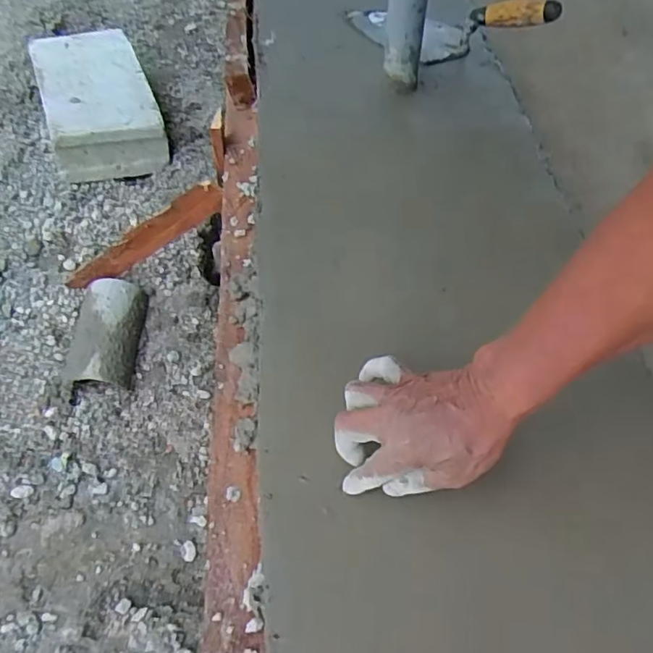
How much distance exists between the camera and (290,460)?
482 mm

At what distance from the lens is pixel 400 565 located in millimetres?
436

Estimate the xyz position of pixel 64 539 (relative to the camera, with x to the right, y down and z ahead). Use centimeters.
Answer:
(-32.5, 26.5, 71.6)

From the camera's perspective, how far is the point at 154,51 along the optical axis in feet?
4.510

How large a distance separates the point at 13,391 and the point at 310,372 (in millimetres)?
497

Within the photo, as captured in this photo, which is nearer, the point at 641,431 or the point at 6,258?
the point at 641,431

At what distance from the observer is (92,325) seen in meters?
0.829

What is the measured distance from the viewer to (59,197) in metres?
1.007

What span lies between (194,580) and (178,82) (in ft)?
3.452

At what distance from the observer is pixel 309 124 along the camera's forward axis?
76.1 cm

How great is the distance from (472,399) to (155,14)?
1488 mm

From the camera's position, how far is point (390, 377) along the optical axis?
1.495 ft

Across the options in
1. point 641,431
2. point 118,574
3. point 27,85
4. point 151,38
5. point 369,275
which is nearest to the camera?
point 641,431

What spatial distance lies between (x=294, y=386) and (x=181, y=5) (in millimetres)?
1398

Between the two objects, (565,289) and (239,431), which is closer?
(565,289)

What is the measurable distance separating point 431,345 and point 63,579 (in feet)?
1.717

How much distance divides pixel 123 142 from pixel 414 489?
2.755 feet

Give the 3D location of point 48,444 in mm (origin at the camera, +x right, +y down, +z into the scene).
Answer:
(-368, 156, 765)

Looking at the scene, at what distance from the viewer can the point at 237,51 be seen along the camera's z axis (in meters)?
0.828

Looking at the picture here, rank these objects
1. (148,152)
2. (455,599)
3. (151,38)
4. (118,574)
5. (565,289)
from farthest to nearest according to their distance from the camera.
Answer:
(151,38) → (148,152) → (118,574) → (455,599) → (565,289)

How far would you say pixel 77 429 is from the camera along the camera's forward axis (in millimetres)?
784

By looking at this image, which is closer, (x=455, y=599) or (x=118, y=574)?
(x=455, y=599)

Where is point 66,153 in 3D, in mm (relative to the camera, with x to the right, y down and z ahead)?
(-442, -295, 983)
